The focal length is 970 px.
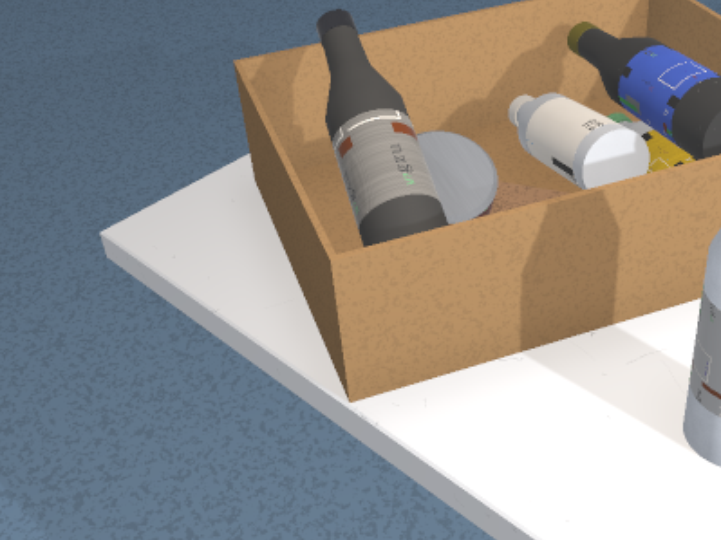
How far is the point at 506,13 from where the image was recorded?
2.805ft

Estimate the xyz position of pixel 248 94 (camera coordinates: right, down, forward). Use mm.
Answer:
(-89, -139, 766)

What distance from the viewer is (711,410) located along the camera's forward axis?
1.849 feet

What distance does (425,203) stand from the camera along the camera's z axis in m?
0.643

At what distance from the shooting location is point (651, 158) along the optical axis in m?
0.743

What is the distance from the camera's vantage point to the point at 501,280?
2.070ft

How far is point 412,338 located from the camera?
0.637 m

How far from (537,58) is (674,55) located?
181 millimetres

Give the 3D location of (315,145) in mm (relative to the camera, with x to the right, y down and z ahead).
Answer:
(-41, -113, 875)

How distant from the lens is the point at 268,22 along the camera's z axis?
8.709 ft

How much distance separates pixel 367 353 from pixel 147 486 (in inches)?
34.08

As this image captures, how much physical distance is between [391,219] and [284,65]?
24.8cm

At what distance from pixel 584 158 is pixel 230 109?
1.654 meters

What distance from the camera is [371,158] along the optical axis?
25.97 inches

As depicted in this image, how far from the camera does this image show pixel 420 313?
2.052 feet

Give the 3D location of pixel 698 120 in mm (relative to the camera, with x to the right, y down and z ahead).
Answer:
(239, -106, 671)
